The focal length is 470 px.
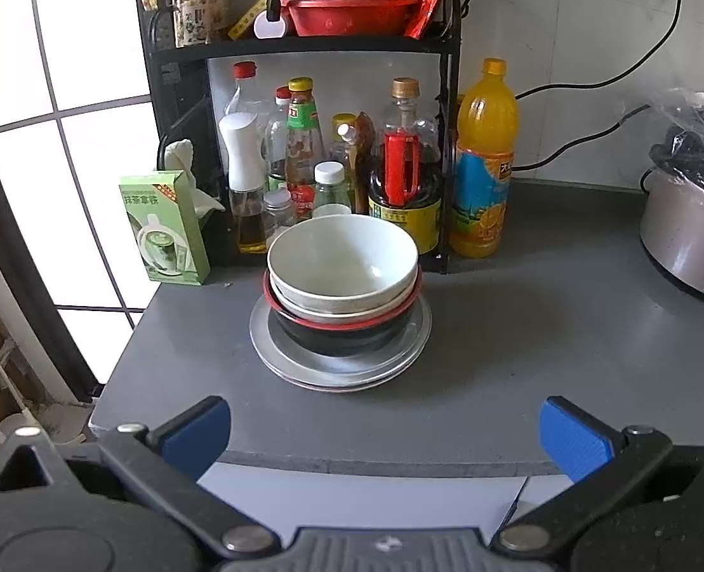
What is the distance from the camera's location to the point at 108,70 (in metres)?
0.75

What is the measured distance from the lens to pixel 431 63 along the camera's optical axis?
0.68 metres

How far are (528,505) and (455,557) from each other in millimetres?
562

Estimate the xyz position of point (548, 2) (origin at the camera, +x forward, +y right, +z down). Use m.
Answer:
(0.596, 0.299, -0.447)

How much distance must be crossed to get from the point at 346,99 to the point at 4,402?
1.47m

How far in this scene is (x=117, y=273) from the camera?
3.543ft

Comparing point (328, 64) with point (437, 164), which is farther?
point (328, 64)

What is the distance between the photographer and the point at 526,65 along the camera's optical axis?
2.193 ft

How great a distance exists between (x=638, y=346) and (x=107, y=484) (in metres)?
0.63

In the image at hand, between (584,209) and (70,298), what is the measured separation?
4.207 ft

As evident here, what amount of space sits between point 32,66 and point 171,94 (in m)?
0.42

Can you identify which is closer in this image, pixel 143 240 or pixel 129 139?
pixel 143 240

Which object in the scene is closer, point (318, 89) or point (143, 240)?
point (143, 240)

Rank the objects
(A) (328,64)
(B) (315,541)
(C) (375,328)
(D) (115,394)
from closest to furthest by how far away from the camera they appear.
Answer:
1. (B) (315,541)
2. (C) (375,328)
3. (D) (115,394)
4. (A) (328,64)

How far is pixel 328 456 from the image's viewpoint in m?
0.46

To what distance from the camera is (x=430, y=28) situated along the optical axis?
50.1 cm

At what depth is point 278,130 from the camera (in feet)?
2.15

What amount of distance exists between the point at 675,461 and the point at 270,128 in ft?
2.17

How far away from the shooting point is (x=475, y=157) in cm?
59.8

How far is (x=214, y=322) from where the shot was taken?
61.5cm

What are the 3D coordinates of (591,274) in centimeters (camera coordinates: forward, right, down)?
(65.7, 36.5, -1.8)

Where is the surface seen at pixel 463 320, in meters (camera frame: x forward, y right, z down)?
(0.596, 0.143, 0.045)

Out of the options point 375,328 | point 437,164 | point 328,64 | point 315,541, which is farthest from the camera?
point 328,64
